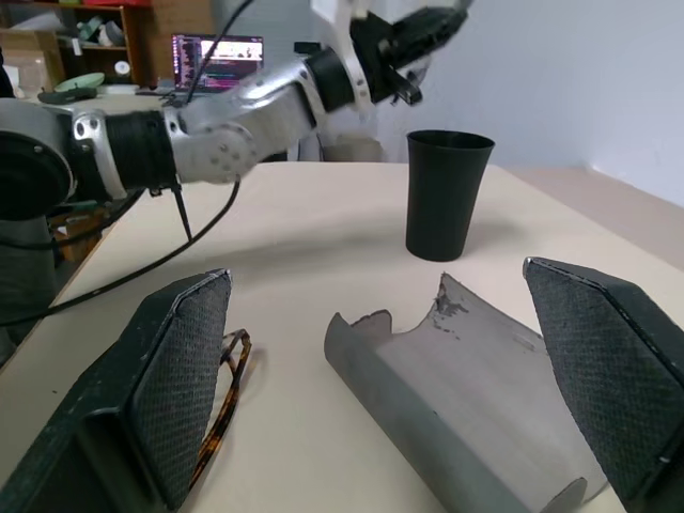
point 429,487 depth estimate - 8.3 inches.
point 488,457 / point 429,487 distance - 1.5 inches.
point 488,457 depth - 8.9 inches.
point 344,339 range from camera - 10.5 inches.
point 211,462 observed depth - 8.6 inches.
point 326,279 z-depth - 15.2 inches.
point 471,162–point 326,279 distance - 6.6 inches.
